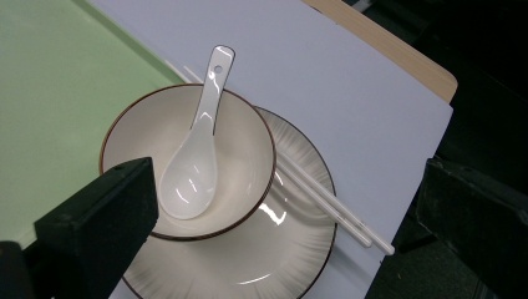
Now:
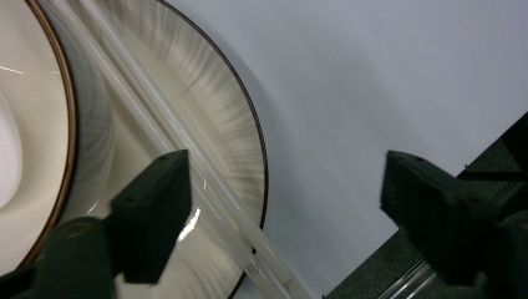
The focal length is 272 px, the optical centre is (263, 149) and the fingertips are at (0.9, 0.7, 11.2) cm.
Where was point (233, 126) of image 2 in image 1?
[306, 157]
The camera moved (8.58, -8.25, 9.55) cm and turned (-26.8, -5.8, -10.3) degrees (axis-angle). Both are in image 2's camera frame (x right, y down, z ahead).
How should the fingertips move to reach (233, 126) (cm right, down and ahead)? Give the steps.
Match in image 1: (306, 157)
Lens distortion: small
Without the rotation = (306, 157) rotated by (26.8, 5.8, 10.3) degrees = (351, 33)
Disparity in x = 351 - 233 = 118 px
Pixels from centre = 351 - 263 = 88 px
Depth = (focal length · move right - pixels from centre · move ahead) / disparity = (272 · 8.58 - 88 · 9.55) / 118 = (2333.76 - 840.4) / 118 = 1493.36 / 118 = 12.7 cm
Right of the camera = (x - centre x) · depth / focal length = (233 - 263) · 12.7 / 272 = -1.4 cm
Down from the camera = (y - centre y) · depth / focal length = (126 - 149) · 12.7 / 272 = -1.1 cm
From the fingertips = (right, down, depth) - fingertips = (-1.4, -1.1, 12.7) - (0.9, 0.7, 11.2) = (-2.3, -1.8, 1.5) cm
Between the fingers? no
